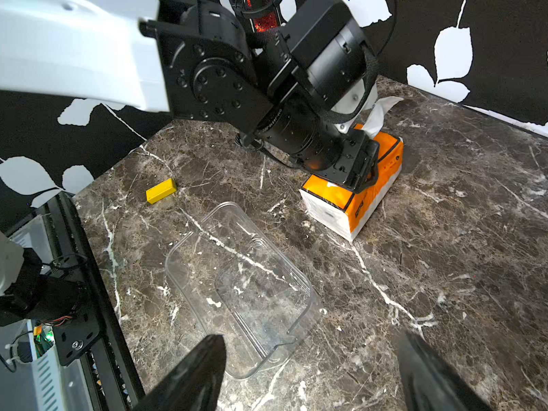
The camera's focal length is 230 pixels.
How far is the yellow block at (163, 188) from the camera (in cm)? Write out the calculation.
Physical size ≈ 6.6 cm
Edge pixels: (146, 198), (175, 183)
Size in the image = sqrt((175 - 146)^2 + (198 - 183)^2) = 33 px
Depth = focal length * physical size / size in the image = 230 * 6.6 / 33 = 46.0 cm
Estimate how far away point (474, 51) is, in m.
0.413
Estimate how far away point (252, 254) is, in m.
0.397
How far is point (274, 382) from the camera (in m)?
0.306
